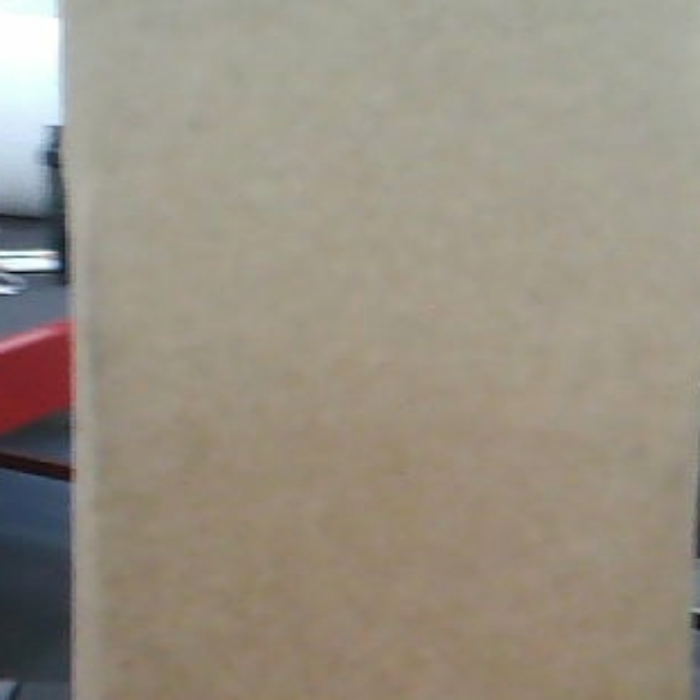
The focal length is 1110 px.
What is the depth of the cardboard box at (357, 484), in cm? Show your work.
Physical size ~ 4.8 cm
Edges: (75, 484), (696, 484)
Size in the image = 696 - 75 = 621 px
Depth = focal length * physical size / size in the image = 1110 * 4.8 / 621 = 8.6 cm
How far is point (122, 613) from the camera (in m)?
0.087
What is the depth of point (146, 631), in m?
0.088
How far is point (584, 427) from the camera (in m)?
0.087
